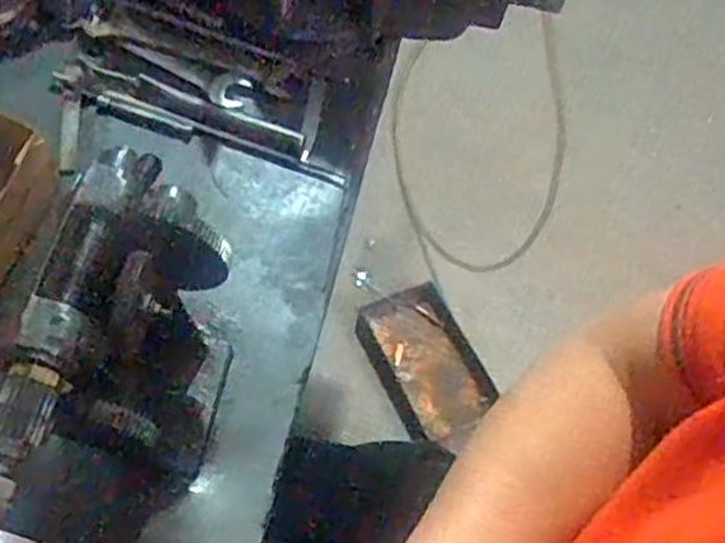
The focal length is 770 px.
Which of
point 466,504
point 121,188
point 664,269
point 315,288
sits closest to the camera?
point 121,188

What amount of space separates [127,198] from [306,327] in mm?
200

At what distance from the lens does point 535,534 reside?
34.5cm

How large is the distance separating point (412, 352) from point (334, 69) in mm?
609

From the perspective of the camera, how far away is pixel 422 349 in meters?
1.129

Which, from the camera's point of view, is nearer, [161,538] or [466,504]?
[466,504]

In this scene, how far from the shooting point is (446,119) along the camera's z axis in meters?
1.152

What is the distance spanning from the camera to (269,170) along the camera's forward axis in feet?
1.814

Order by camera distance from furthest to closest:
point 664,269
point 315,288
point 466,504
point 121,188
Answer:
1. point 664,269
2. point 315,288
3. point 466,504
4. point 121,188

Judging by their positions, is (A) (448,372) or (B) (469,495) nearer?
(B) (469,495)

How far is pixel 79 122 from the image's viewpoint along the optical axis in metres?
0.550

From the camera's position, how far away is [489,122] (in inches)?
45.15

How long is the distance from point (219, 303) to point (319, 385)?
61.1 centimetres

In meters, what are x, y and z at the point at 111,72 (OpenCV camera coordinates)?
(-0.186, -0.147, 0.562)

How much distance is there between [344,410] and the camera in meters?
1.086

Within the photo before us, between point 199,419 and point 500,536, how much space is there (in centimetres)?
19.3

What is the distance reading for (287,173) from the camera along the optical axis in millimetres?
553

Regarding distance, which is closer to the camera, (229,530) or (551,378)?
(551,378)

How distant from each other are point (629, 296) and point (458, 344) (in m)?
0.258

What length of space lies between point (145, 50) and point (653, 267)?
2.612 ft

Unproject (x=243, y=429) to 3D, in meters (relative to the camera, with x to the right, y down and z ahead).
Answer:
(-0.072, 0.096, 0.462)

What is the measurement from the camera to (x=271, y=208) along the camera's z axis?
0.536 metres

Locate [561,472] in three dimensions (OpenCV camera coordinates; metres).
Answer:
(0.089, 0.090, 0.350)
